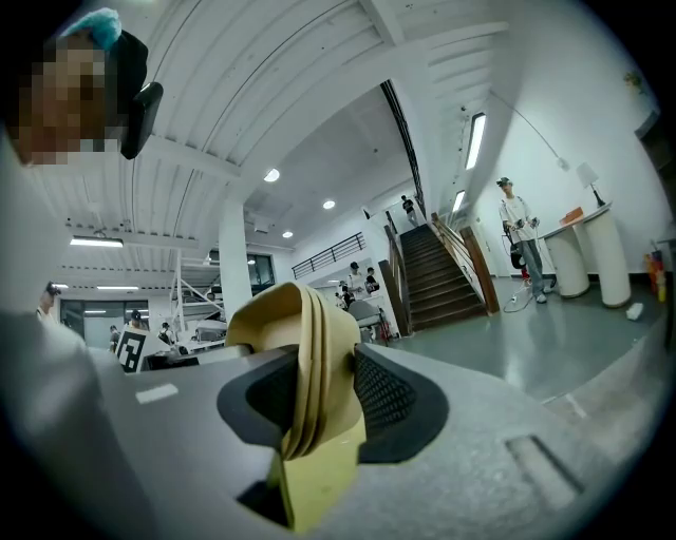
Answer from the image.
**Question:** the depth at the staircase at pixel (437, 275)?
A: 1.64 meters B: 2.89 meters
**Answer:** B

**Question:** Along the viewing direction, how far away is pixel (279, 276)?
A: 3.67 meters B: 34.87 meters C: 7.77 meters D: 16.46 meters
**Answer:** C

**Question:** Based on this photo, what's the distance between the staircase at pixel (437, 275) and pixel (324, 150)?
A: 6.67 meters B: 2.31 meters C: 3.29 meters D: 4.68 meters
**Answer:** D

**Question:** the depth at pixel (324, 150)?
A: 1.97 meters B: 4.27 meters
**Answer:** B

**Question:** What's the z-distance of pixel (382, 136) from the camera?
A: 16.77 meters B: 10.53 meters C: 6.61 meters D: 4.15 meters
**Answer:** D

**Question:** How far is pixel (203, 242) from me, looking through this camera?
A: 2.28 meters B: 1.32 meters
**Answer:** A

